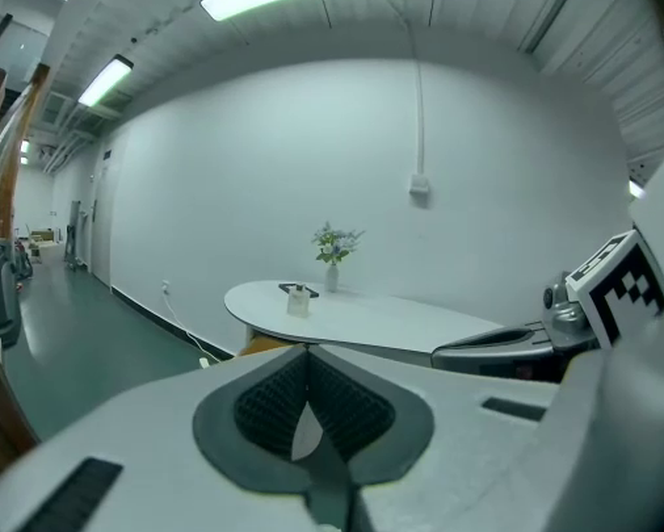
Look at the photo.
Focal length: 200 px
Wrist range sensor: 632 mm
What's the distance to the point at (336, 214) from the camera position in inches?
Answer:
40.4 inches.
How far away from the viewer does the desk at (365, 321) sit in inches?
Answer:
26.0 inches.
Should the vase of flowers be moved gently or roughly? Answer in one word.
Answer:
Gently
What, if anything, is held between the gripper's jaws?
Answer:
The gripper isn't holding anything.
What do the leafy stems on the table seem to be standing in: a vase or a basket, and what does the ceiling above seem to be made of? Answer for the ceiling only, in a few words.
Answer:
Ridged metal panels
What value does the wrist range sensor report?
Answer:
The wrist range sensor reports 632 mm.
How far from the camera would you say the point at (297, 290) is in inches?
Answer:
23.8 inches.
